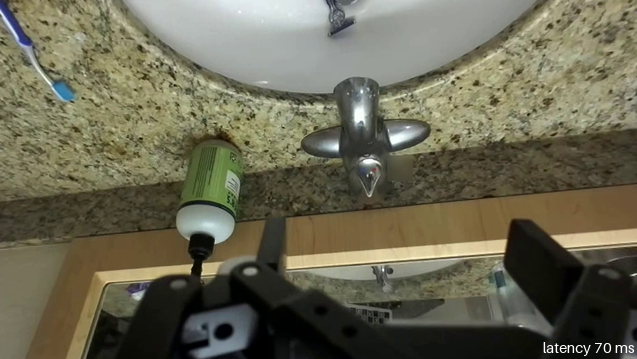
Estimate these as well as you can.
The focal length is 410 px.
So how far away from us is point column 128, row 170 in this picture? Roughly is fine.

I'd say 569 millimeters.

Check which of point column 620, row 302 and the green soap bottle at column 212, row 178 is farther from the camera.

I'd go with the green soap bottle at column 212, row 178.

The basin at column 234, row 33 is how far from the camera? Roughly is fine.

The depth is 440 millimeters.

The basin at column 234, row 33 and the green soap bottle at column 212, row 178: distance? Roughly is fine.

roughly 162 millimeters

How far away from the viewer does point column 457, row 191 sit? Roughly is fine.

Its depth is about 481 millimeters.

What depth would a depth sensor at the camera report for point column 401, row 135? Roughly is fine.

It's about 475 millimeters away.

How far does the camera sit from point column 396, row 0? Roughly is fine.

Depth: 447 millimeters.

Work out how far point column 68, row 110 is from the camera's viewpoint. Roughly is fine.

It's roughly 479 millimeters from the lens.

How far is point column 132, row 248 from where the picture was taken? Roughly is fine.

533 millimeters, roughly.

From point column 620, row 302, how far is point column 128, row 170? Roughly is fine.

They're about 582 millimeters apart.

